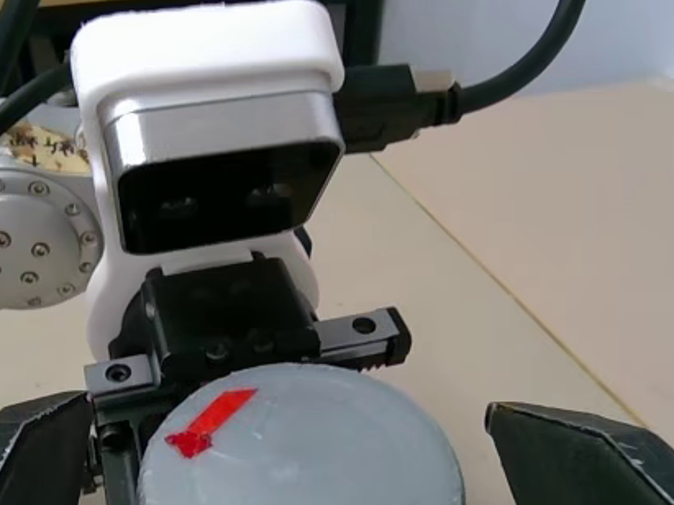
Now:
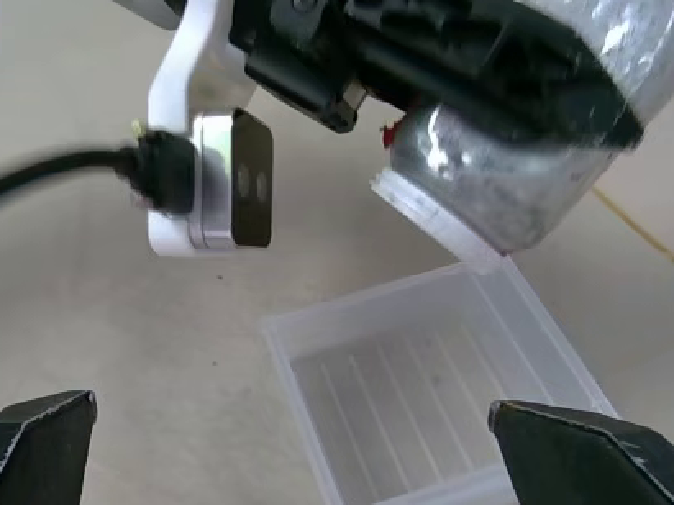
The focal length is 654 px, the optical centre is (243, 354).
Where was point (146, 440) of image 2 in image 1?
out of view
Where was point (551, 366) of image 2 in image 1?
out of view
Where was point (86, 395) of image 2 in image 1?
on the gripper
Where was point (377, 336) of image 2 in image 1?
out of view
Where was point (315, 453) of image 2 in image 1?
out of view
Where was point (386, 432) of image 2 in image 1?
out of view
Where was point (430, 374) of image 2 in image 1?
out of view
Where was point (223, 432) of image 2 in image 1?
out of view
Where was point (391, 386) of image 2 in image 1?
out of view
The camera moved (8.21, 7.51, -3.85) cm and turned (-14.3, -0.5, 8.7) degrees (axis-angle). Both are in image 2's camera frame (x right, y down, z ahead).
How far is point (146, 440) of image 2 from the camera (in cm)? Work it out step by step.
Same point in image 1: out of view, so can't triangulate
Depth by eye: about 28.0 cm
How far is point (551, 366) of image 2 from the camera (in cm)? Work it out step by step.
Same point in image 1: out of view, so can't triangulate
Depth by eye: about 27.1 cm
